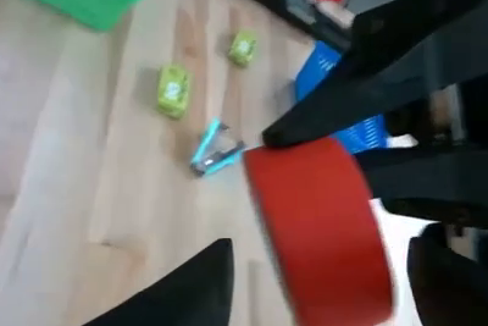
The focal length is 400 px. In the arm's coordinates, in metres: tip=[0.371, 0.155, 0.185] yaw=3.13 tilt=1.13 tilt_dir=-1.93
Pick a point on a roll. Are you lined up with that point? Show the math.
Roll: pixel (320, 249)
Going straight down, the gripper lands at: (331, 261)
Offset right in the image ≈ -0.009 m
Offset up in the image ≈ -0.002 m
Image right, in the arm's axes = (cos(yaw), sin(yaw)) = (cos(3.13), sin(3.13)) = (-1.000, 0.012)
Image up, in the arm's axes = (-sin(yaw), cos(yaw)) = (-0.012, -1.000)
Move = offset right × image right + offset up × image up = -0.009 × (-1.000, 0.012) + (-0.002) × (-0.012, -1.000) = (0.009, 0.002) m
New position = tip + move = (0.371, 0.155) + (0.009, 0.002) = (0.380, 0.157) m
Distance to move = √(0.009² + 0.002²) = 0.009 m
Lined up (within 0.02 m)? 0.009 < 0.02, so yes
